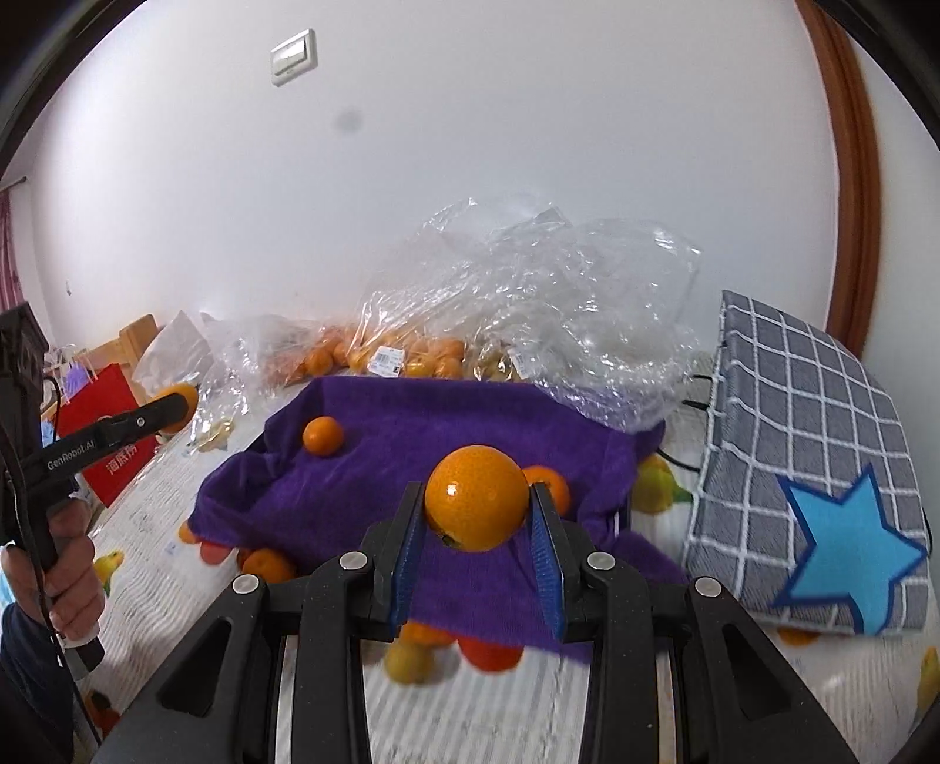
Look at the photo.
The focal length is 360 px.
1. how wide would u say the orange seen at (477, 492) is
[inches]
1.3
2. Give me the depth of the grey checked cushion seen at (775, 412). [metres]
0.230
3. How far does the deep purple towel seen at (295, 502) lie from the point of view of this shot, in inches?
10.9
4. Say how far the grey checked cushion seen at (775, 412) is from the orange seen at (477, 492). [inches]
11.1
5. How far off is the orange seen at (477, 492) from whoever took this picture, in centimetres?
10.4
